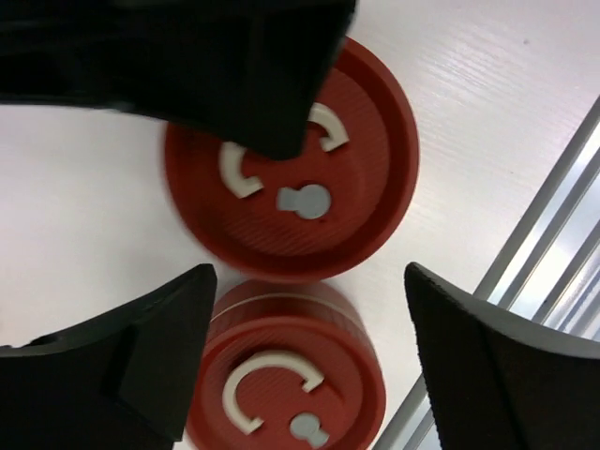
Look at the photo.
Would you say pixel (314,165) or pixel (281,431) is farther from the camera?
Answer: Pixel (281,431)
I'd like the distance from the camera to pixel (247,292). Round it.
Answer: Approx. 22 centimeters
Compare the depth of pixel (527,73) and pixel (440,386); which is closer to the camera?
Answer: Pixel (440,386)
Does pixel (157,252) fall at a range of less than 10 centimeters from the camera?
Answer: No
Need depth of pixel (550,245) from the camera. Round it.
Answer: Approx. 25 centimeters
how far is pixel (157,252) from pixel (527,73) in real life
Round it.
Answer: Approx. 25 centimeters
